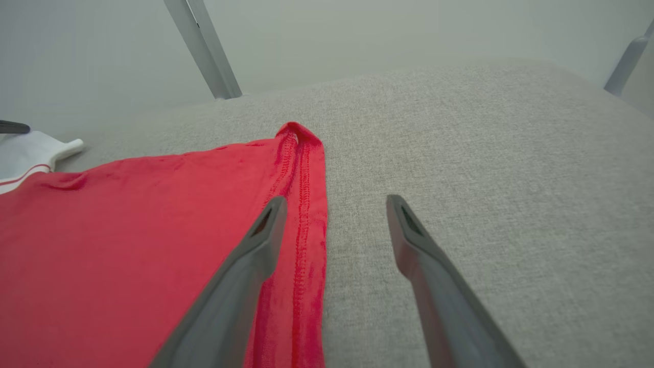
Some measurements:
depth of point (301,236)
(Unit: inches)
That's 5.9 in.

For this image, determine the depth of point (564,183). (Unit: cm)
Somewhere near 15.4 cm.

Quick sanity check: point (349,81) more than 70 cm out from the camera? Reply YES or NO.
NO

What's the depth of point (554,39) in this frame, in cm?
Looks like 54.1 cm.

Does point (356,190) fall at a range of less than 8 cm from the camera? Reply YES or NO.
NO

